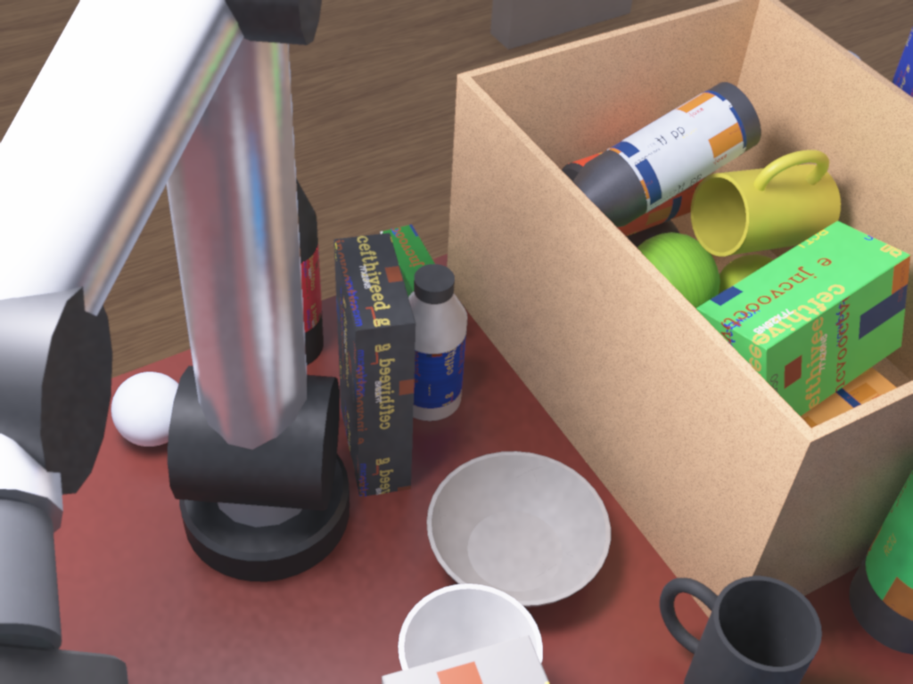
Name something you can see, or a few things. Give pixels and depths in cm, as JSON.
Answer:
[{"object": "box", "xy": [375, 362], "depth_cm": 76.3}, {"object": "bottle", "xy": [437, 343], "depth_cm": 85.9}]

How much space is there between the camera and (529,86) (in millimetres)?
911

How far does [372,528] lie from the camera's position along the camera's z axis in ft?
2.791

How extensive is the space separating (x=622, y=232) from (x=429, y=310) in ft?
0.679

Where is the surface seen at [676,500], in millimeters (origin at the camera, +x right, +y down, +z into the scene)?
(152, 110, 797)

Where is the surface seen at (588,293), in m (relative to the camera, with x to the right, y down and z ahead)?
(0.093, -0.034, 0.808)

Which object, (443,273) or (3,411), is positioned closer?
(3,411)

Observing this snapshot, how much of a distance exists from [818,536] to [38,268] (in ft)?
1.704

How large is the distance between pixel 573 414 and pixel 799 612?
24.2 centimetres

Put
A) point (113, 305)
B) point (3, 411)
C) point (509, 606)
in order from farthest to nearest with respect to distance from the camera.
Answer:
point (113, 305), point (509, 606), point (3, 411)

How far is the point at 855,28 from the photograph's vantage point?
268.2cm

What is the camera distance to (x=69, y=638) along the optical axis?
0.779 meters

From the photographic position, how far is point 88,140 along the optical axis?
0.495 metres

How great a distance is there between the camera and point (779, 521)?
2.301ft

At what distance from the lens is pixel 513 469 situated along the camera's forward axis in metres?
0.862

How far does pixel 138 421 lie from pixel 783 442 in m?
0.466

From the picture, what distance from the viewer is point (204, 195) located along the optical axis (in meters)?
0.610
